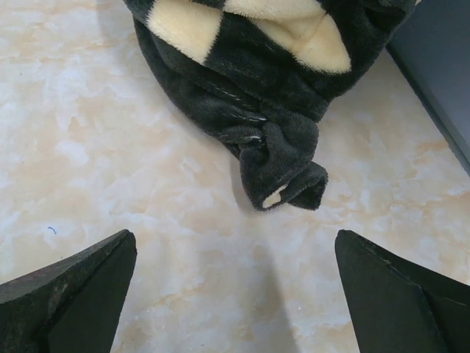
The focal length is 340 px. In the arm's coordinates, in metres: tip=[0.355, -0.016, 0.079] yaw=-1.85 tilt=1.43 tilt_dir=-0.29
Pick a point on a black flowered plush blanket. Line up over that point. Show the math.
Black flowered plush blanket: at (259, 86)
Where the gripper would land: (225, 281)
Error right in the picture ~ 0.012 m
Error up in the picture ~ 0.100 m
Picture right, in the arm's axes = (cos(yaw), sin(yaw)) = (cos(-1.85), sin(-1.85)) = (-0.276, -0.961)
Picture up, in the arm's axes = (-sin(yaw), cos(yaw)) = (0.961, -0.276)
Move = error right * picture right + error up * picture up = 0.012 * (-0.276, -0.961) + 0.100 * (0.961, -0.276) = (0.093, -0.039) m
New position = tip + move = (0.355, -0.016) + (0.093, -0.039) = (0.448, -0.055) m
Length of the move = sqrt(0.093**2 + (-0.039)**2) = 0.101 m
Lined up before the move (within 0.02 m)? 0.101 >= 0.02, so no
